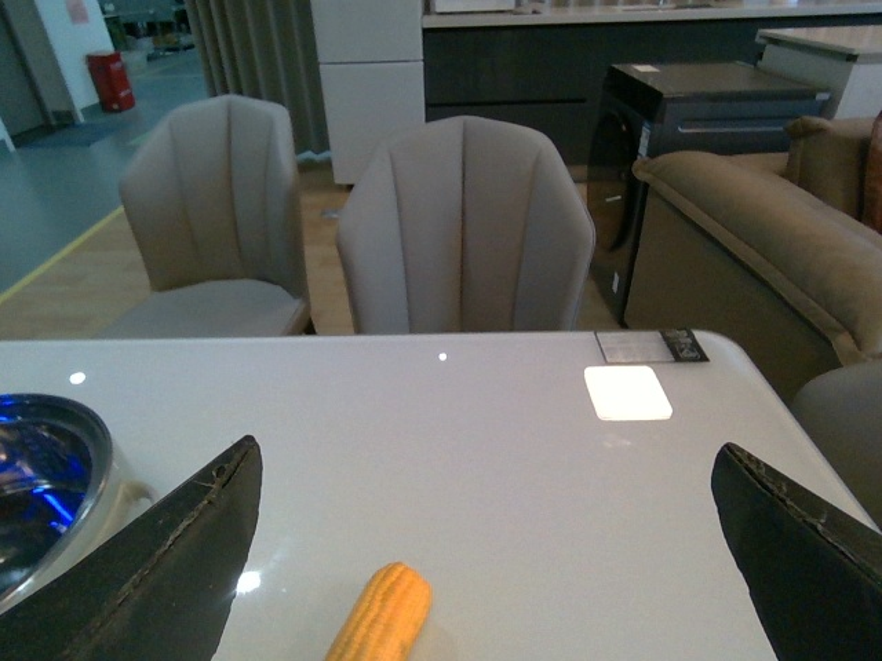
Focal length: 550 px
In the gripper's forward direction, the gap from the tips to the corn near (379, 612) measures 15.2 centimetres.
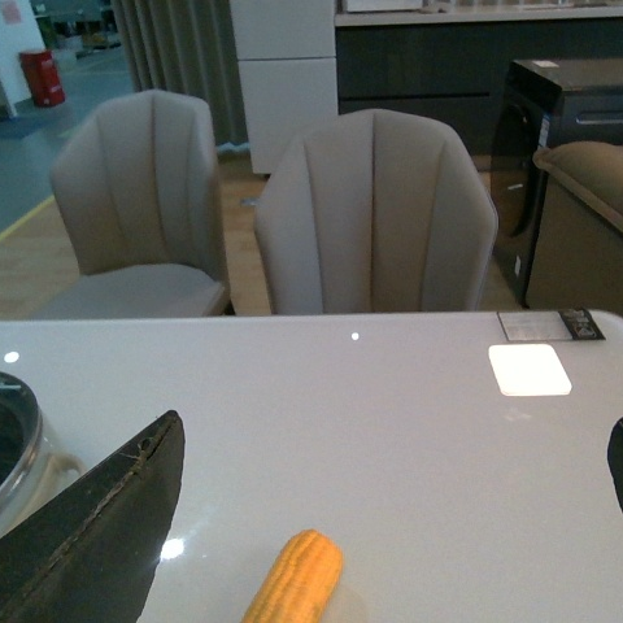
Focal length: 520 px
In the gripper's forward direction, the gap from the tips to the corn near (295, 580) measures 15.0 centimetres.
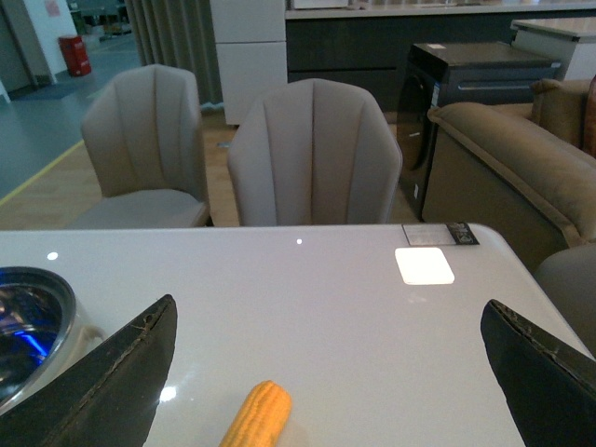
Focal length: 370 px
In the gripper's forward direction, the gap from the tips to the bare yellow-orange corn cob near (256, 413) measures 15.3 centimetres.
